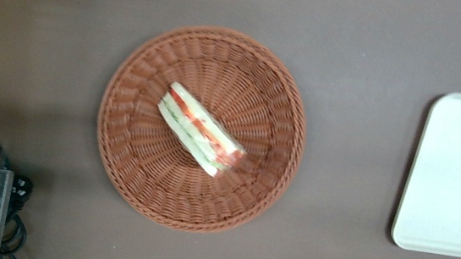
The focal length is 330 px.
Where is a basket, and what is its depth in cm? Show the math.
Position in the image: (230, 73)
Endpoints: (103, 162), (300, 96)
Apparent size = sqrt((300 - 103)**2 + (162 - 96)**2) = 208 px
Physical size ~ 29.2 cm
Distance from the camera = focal length * physical size / apparent size = 330 * 29.2 / 208 = 46.3 cm
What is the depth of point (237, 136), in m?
0.502
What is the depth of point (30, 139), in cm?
51.8
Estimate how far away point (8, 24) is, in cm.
48.1
